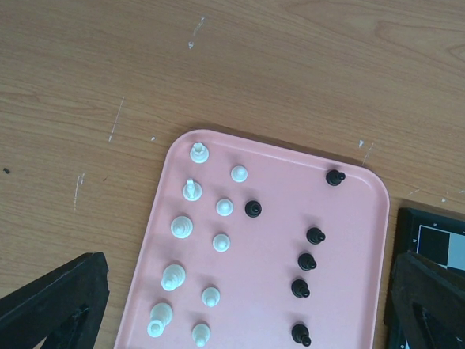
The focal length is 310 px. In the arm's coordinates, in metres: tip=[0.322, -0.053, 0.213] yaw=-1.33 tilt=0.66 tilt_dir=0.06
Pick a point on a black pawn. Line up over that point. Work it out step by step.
Black pawn: at (300, 331)
Where the gripper would land: (221, 242)
Error right in the picture ~ 0.071 m
Error up in the picture ~ -0.078 m
Picture right, in the arm's axes = (cos(yaw), sin(yaw)) = (cos(-1.33), sin(-1.33)) = (0.238, -0.971)
Picture up, in the arm's axes = (-sin(yaw), cos(yaw)) = (0.971, 0.238)
Move = error right * picture right + error up * picture up = 0.071 * (0.238, -0.971) + (-0.078) * (0.971, 0.238) = (-0.059, -0.088) m
New position = tip + move = (0.322, -0.053) + (-0.059, -0.088) = (0.263, -0.141) m
Length of the move = sqrt((-0.059)**2 + (-0.088)**2) = 0.106 m
Already lined up (within 0.02 m)? 0.106 >= 0.02, so no
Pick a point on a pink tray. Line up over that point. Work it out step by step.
Pink tray: at (257, 311)
Where the gripper would land: (221, 242)
Error right in the picture ~ 0.033 m
Error up in the picture ~ -0.062 m
Picture right, in the arm's axes = (cos(yaw), sin(yaw)) = (cos(-1.33), sin(-1.33)) = (0.238, -0.971)
Picture up, in the arm's axes = (-sin(yaw), cos(yaw)) = (0.971, 0.238)
Move = error right * picture right + error up * picture up = 0.033 * (0.238, -0.971) + (-0.062) * (0.971, 0.238) = (-0.052, -0.047) m
New position = tip + move = (0.322, -0.053) + (-0.052, -0.047) = (0.270, -0.100) m
Length of the move = sqrt((-0.052)**2 + (-0.047)**2) = 0.070 m
Already lined up (within 0.02 m)? 0.070 >= 0.02, so no
